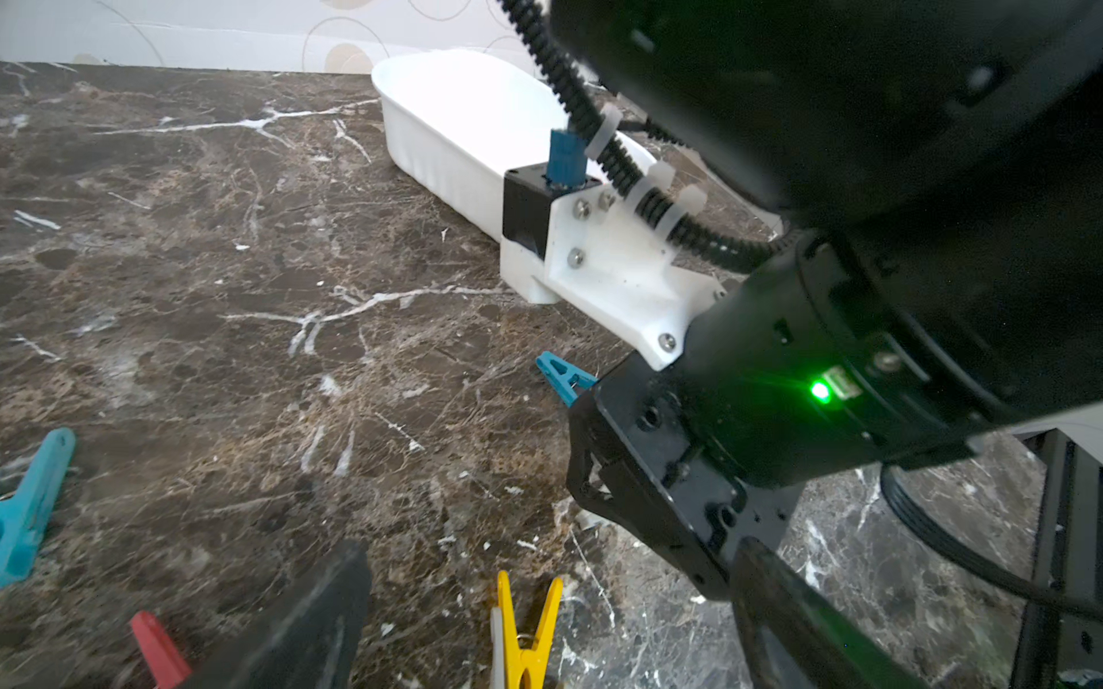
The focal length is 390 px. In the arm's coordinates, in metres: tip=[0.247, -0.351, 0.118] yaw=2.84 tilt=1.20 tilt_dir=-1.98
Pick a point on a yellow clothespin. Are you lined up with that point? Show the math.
Yellow clothespin: at (525, 633)
Going straight down, the gripper lands at: (478, 624)
Gap right in the picture ≈ 0.021 m
Gap up in the picture ≈ -0.002 m
Picture right, in the arm's axes = (cos(yaw), sin(yaw)) = (cos(2.84), sin(2.84)) = (-0.955, 0.297)
Picture up, in the arm's axes = (-sin(yaw), cos(yaw)) = (-0.297, -0.955)
Move = gap right × picture right + gap up × picture up = 0.021 × (-0.955, 0.297) + (-0.002) × (-0.297, -0.955) = (-0.019, 0.008) m
Target = tip + move = (0.247, -0.351) + (-0.019, 0.008) = (0.228, -0.343) m
Length of the move = √((-0.019)² + 0.008²) = 0.021 m
Lined up (within 0.02 m)? 0.021 ≥ 0.02, so no
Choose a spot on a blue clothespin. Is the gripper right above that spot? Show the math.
Blue clothespin: at (563, 375)
Going straight down, the gripper lands at: (478, 624)
Gap right in the picture ≈ 0.040 m
Gap up in the picture ≈ 0.131 m
Picture right, in the arm's axes = (cos(yaw), sin(yaw)) = (cos(2.84), sin(2.84)) = (-0.955, 0.297)
Picture up, in the arm's axes = (-sin(yaw), cos(yaw)) = (-0.297, -0.955)
Move = gap right × picture right + gap up × picture up = 0.040 × (-0.955, 0.297) + 0.131 × (-0.297, -0.955) = (-0.077, -0.113) m
Target = tip + move = (0.247, -0.351) + (-0.077, -0.113) = (0.170, -0.464) m
Length of the move = √((-0.077)² + (-0.113)²) = 0.137 m
Lined up (within 0.02 m)? 0.137 ≥ 0.02, so no
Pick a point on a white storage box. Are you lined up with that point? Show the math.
White storage box: at (454, 119)
Going straight down, the gripper lands at: (478, 624)
Gap right in the picture ≈ -0.079 m
Gap up in the picture ≈ 0.414 m
Picture right, in the arm's axes = (cos(yaw), sin(yaw)) = (cos(2.84), sin(2.84)) = (-0.955, 0.297)
Picture up, in the arm's axes = (-sin(yaw), cos(yaw)) = (-0.297, -0.955)
Move = gap right × picture right + gap up × picture up = -0.079 × (-0.955, 0.297) + 0.414 × (-0.297, -0.955) = (-0.048, -0.419) m
Target = tip + move = (0.247, -0.351) + (-0.048, -0.419) = (0.199, -0.770) m
Length of the move = √((-0.048)² + (-0.419)²) = 0.422 m
Lined up (within 0.02 m)? 0.422 ≥ 0.02, so no
